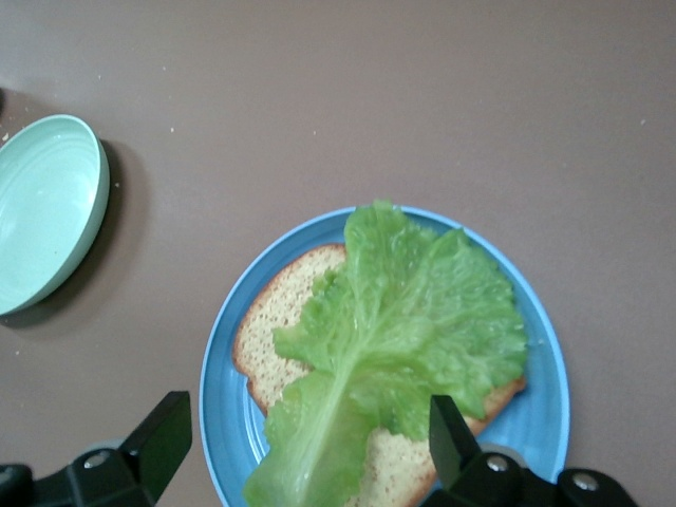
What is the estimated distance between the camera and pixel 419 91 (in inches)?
11.37

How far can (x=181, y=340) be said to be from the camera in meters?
0.29

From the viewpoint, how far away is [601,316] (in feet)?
0.68

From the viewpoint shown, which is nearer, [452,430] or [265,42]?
[452,430]

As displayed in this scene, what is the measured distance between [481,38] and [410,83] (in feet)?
0.19

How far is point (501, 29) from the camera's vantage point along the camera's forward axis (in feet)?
0.92

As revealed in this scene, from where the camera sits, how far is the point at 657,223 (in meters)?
0.21

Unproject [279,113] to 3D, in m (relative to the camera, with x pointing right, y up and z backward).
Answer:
(-0.050, 0.115, -0.331)

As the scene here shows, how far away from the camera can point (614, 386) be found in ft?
0.64

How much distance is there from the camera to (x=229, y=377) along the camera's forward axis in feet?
0.82

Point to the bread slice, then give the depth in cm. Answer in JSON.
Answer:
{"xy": [277, 318], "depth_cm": 24.0}

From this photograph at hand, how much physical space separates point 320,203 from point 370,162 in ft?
0.15

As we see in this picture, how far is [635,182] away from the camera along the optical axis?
21.9 centimetres

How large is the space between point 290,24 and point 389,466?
1.164ft

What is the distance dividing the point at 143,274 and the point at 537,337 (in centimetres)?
28.9

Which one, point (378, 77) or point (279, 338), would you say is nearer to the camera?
point (279, 338)

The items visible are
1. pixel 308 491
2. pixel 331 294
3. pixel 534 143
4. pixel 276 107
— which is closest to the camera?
pixel 308 491

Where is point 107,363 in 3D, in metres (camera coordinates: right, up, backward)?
(-0.181, -0.084, -0.314)
